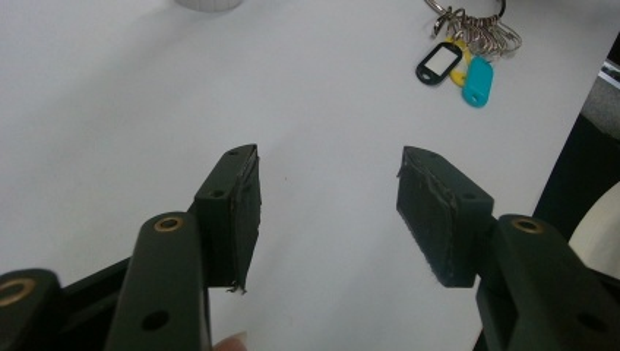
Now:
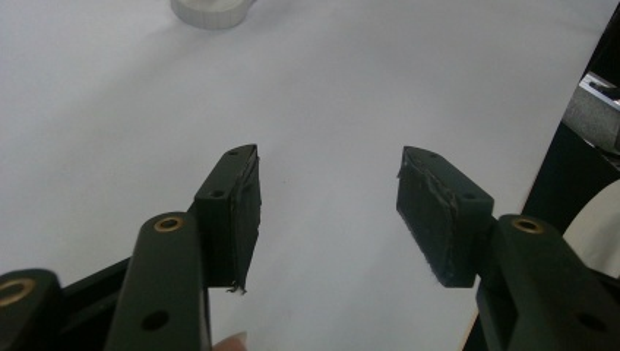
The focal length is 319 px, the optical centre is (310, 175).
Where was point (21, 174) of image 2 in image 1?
[3, 169]
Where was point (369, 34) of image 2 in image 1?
[376, 18]
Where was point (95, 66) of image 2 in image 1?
[83, 51]
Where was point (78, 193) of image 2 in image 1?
[65, 190]
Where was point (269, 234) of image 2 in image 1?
[268, 234]
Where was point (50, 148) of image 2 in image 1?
[35, 140]
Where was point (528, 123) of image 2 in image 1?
[542, 116]
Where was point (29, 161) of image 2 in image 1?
[12, 154]
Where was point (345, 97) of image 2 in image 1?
[350, 87]
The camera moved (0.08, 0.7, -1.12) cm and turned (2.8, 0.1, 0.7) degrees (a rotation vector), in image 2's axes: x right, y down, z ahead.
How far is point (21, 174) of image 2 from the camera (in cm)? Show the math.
Match in image 1: (3, 169)
Lens distortion: small
With the camera's turn undone = (3, 169) rotated by (-2.8, -0.1, -0.7) degrees = (2, 188)
Parallax in x = 2 − 21 = -19 px
Pixels from centre = 2 − 310 = -308 px
Depth = (focal length × move right − pixels from centre × move ahead) ÷ parallax = (319 × 0.08 − (-308) × (-1.12)) ÷ (-19) = (25.52 − 344.96) ÷ (-19) = -319.44 ÷ (-19) = 16.8 cm
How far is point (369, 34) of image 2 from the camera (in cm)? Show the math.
Match in image 1: (376, 18)
Lens distortion: small
With the camera's turn undone = (376, 18) rotated by (-2.8, -0.1, -0.7) degrees = (372, 36)
Parallax in x = 372 − 369 = 3 px, too small to triangulate
Depth ≈ 27.3 cm
